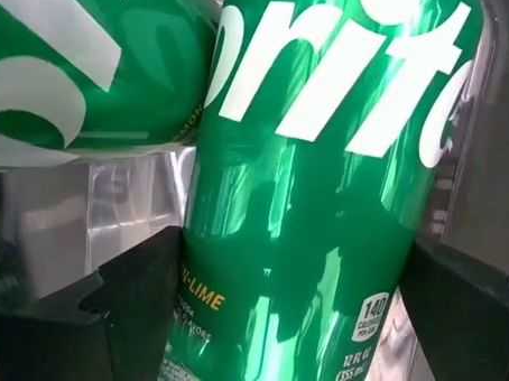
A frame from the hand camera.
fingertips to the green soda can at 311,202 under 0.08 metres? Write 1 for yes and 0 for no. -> 1
